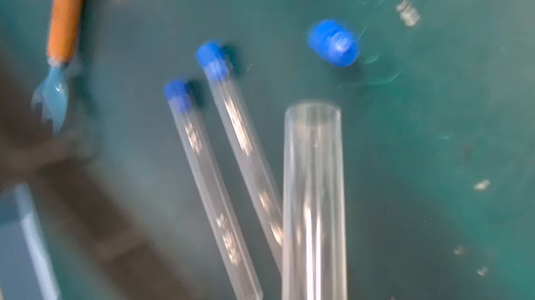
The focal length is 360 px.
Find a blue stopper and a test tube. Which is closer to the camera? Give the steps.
Blue stopper: pixel (329, 38), depth ≈ 17.2 cm
Test tube: pixel (183, 110), depth ≈ 25.6 cm
Depths: 17.2 < 25.6
Answer: blue stopper
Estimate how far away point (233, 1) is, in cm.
22.5
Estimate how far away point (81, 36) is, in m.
0.348
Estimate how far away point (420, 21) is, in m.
0.160
